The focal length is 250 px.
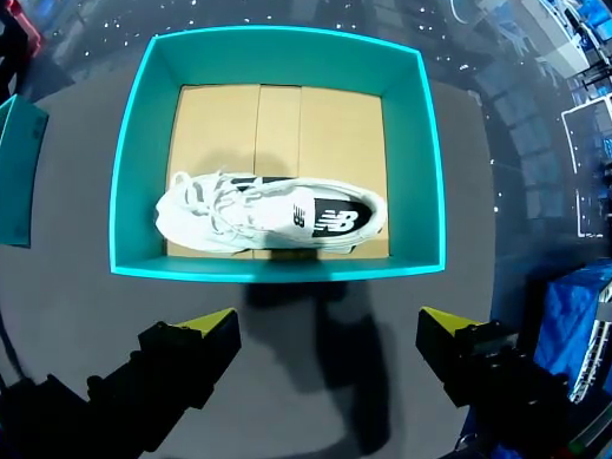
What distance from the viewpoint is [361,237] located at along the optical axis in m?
0.269

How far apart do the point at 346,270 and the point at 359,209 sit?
0.109 m

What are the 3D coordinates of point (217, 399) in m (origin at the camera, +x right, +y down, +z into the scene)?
(-0.162, 0.296, 0.345)

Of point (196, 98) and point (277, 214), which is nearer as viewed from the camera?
point (277, 214)

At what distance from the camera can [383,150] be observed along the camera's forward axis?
0.390m

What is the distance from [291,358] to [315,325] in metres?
0.069

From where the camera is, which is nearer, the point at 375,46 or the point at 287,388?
the point at 375,46

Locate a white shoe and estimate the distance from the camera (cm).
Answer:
[269, 215], 27.1 cm

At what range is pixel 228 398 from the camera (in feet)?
1.140

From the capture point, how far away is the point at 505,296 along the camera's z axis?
112.0 centimetres

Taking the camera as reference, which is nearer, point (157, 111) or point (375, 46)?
point (375, 46)

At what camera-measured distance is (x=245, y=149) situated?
359 millimetres

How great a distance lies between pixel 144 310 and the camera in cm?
33.5

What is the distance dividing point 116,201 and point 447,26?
2.816ft

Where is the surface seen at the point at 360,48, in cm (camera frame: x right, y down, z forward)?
(6.8, -24.3, 26.7)

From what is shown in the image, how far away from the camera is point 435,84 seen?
1.376 feet

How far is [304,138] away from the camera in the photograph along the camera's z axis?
0.371 meters

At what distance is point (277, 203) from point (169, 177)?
204 millimetres
